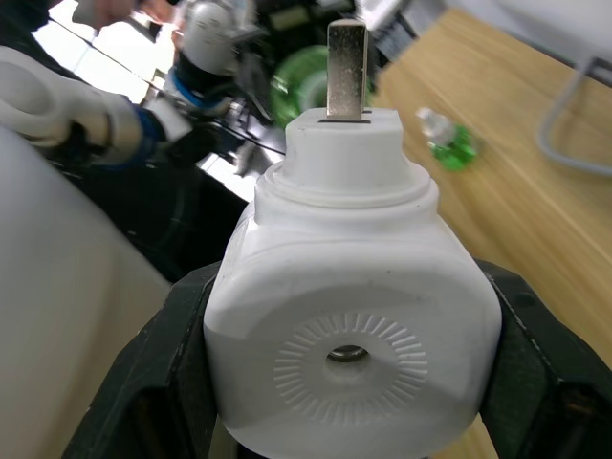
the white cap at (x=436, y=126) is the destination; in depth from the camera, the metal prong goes farther
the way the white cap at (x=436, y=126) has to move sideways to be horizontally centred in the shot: left.
